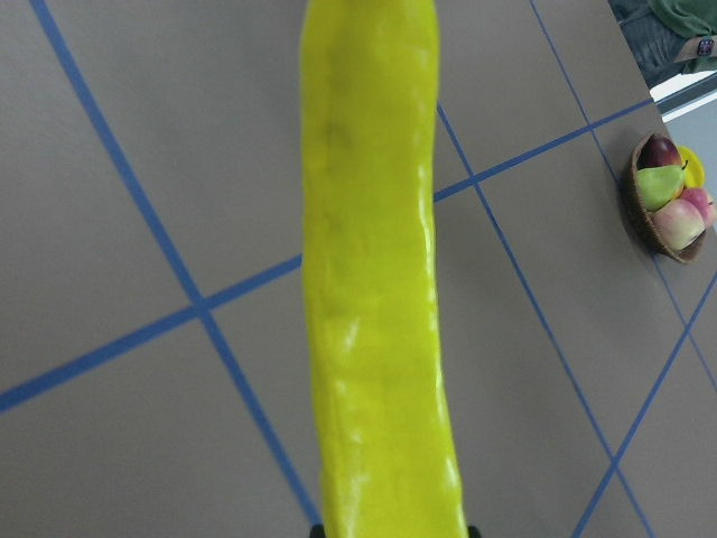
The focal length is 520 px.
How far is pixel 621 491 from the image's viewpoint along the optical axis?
0.650 metres

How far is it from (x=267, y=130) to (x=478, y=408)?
343 mm

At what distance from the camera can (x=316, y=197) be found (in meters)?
0.143

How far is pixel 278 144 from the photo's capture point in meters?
0.468

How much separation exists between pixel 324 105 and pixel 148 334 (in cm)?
27.0

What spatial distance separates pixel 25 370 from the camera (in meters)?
0.304

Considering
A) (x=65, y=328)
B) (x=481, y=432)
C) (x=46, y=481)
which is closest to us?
(x=46, y=481)

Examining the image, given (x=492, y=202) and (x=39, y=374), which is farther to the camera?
(x=492, y=202)

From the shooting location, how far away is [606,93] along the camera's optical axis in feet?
3.280

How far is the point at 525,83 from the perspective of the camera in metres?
0.803

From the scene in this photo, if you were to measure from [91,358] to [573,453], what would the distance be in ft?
1.742

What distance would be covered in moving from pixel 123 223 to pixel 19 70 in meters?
0.122

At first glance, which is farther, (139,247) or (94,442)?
(139,247)

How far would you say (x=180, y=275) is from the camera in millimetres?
378

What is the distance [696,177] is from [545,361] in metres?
0.629

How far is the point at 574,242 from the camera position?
0.755 meters

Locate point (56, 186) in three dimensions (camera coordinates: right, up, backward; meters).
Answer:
(-0.199, 0.056, -0.343)

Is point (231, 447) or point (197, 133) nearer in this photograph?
point (231, 447)

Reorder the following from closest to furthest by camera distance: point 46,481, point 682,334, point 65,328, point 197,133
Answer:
point 46,481 < point 65,328 < point 197,133 < point 682,334

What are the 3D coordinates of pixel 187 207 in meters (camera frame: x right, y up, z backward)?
(-0.130, 0.048, -0.396)

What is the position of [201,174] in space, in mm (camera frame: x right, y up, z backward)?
(-125, 77, -411)

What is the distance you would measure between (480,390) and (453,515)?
42.0 centimetres

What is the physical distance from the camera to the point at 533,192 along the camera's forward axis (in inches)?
28.55
